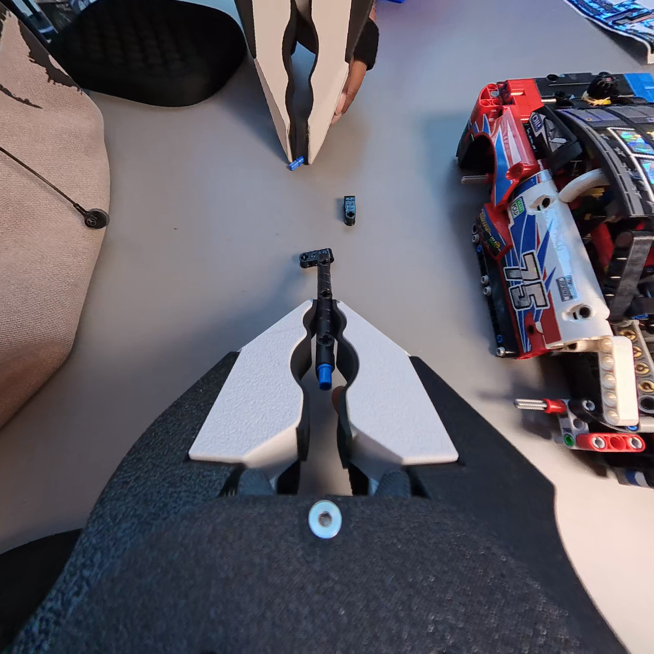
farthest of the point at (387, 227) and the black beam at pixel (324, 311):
the point at (387, 227)
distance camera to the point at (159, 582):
4.2 cm
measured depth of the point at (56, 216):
18.2 cm
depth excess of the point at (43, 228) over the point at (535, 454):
2.7 cm
